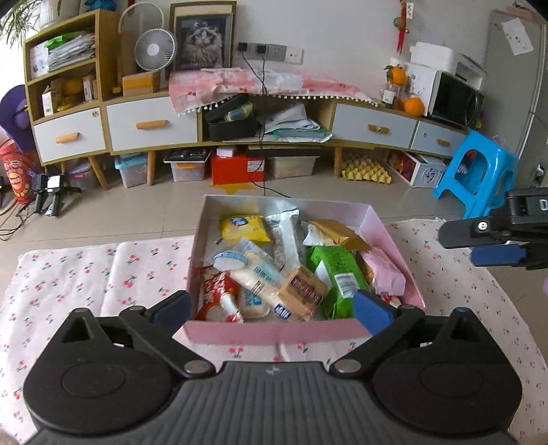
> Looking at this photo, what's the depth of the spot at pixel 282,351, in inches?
9
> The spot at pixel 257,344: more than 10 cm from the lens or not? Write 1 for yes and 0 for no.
1
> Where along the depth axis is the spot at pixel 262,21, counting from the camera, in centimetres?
84
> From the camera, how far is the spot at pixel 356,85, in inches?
43
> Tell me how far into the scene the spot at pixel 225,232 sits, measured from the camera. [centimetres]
30
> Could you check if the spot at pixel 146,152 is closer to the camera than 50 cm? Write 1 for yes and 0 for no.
0
